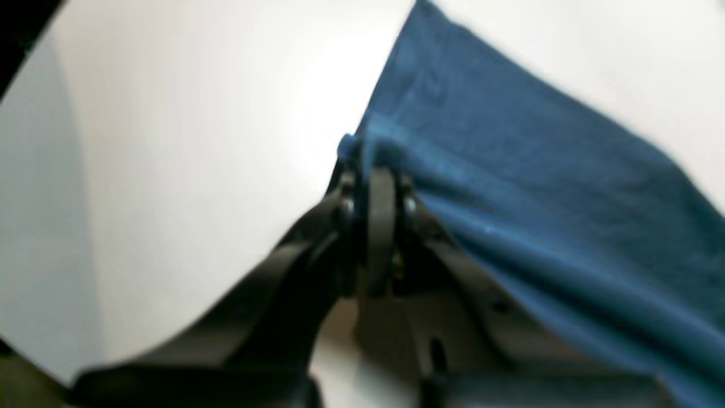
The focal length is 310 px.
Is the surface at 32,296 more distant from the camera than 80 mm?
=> Yep.
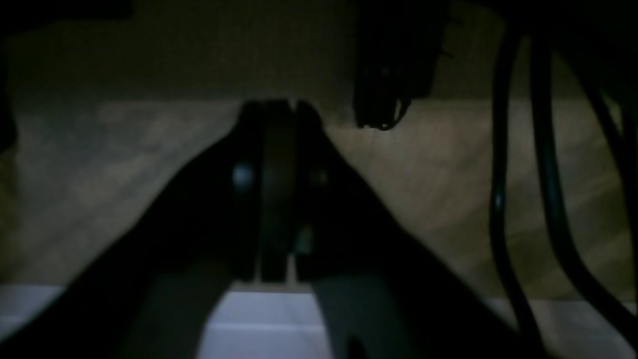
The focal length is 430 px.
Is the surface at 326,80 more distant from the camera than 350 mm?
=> Yep.
